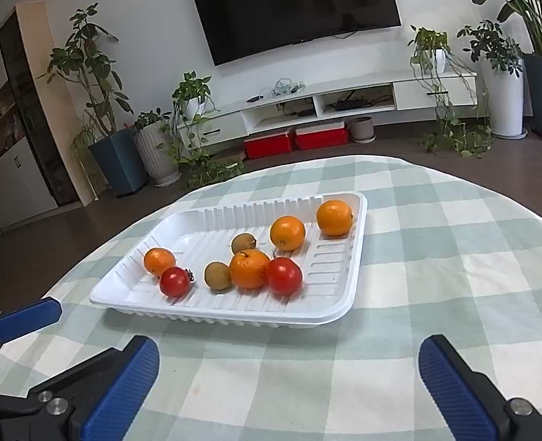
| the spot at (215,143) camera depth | 2.0 metres |
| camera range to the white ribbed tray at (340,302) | 0.2 metres |
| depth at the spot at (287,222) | 0.3 metres |
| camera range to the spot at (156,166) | 2.1 metres |
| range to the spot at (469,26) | 1.4 metres |
